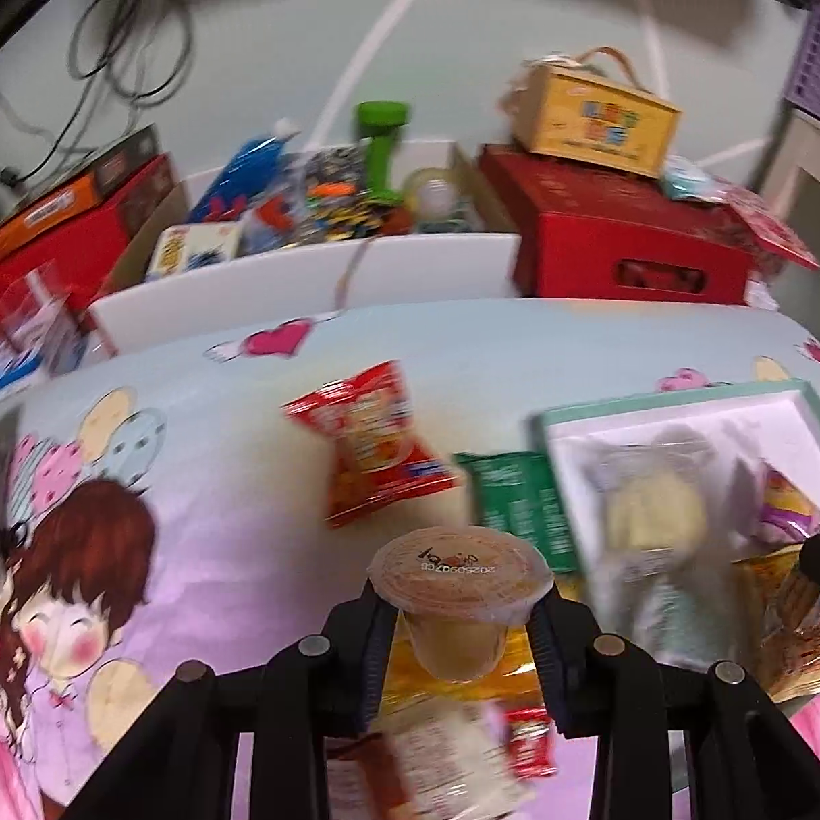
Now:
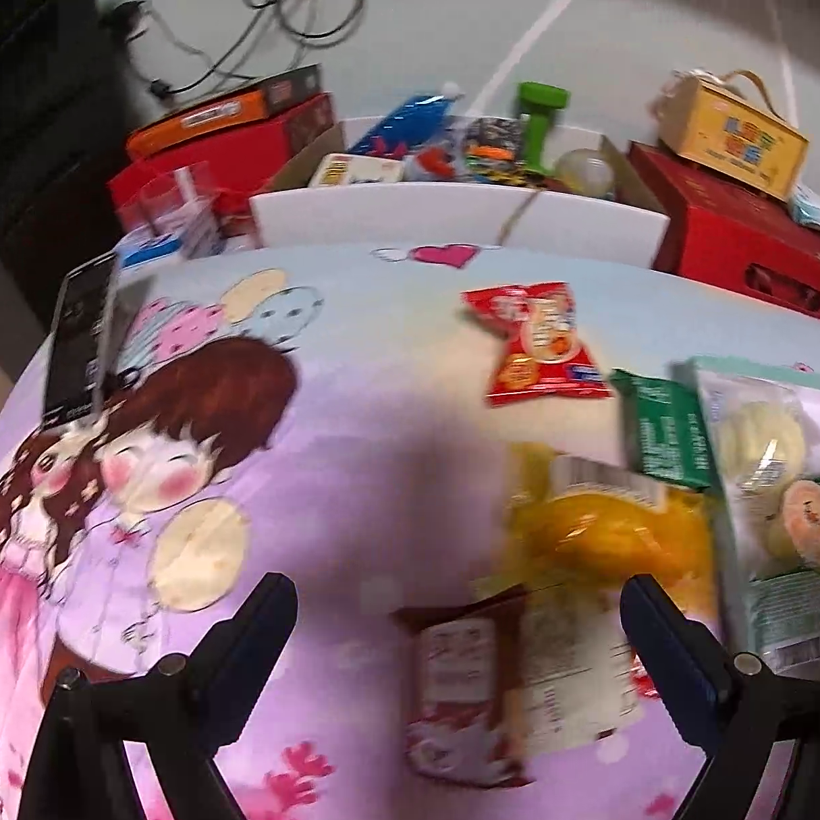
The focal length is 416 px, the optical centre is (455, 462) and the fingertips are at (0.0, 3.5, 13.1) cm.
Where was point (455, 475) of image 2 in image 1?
[311, 608]
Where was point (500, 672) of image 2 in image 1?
[377, 799]
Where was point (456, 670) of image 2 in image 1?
[344, 798]
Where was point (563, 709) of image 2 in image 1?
[453, 808]
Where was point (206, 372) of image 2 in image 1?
[78, 526]
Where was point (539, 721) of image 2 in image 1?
out of view
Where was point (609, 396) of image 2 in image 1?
[454, 485]
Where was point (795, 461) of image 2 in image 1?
[685, 537]
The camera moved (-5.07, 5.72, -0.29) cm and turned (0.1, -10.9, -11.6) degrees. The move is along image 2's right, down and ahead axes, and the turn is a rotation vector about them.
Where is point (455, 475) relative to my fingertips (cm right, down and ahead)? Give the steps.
Same point in image 1: (311, 608)
Lens distortion: too large to triangulate
Depth by eye ≈ 21.5 cm
Right of the camera = (x - centre x) · depth / focal length = (455 - 455) · 21.5 / 416 = 0.0 cm
Down from the camera = (y - centre y) · depth / focal length = (475 - 462) · 21.5 / 416 = 0.7 cm
Offset = (right, down, depth) - fingertips = (0.0, 0.7, 21.5) - (0.0, 3.5, 13.1) = (0.0, -2.8, 8.4) cm
Would closing now pinch that exact spot? no
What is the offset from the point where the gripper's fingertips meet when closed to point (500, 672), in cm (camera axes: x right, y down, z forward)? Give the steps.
Same point in image 1: (377, 799)
Lens distortion: too large to triangulate
Depth by eye ≈ 13.6 cm
Right of the camera ≈ 1.6 cm
Down from the camera ≈ 7.6 cm
Offset = (right, down, depth) - fingertips = (1.6, 7.6, 13.6) - (0.0, 3.5, 13.1) = (1.6, 4.1, 0.5) cm
Would closing now pinch that exact spot? no
